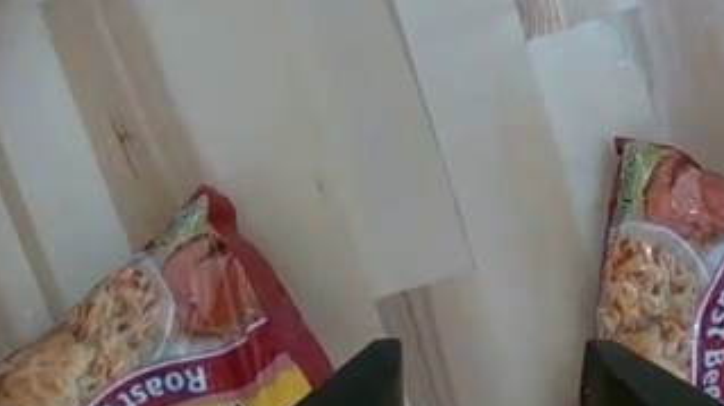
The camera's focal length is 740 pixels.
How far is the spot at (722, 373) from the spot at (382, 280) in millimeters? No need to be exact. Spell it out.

one hundred thirty-four millimetres

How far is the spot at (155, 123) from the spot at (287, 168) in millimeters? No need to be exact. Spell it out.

fifty-five millimetres

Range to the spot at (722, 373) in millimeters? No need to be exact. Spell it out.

two hundred forty-three millimetres

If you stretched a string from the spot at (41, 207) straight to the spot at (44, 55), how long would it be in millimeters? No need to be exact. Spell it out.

sixty-one millimetres

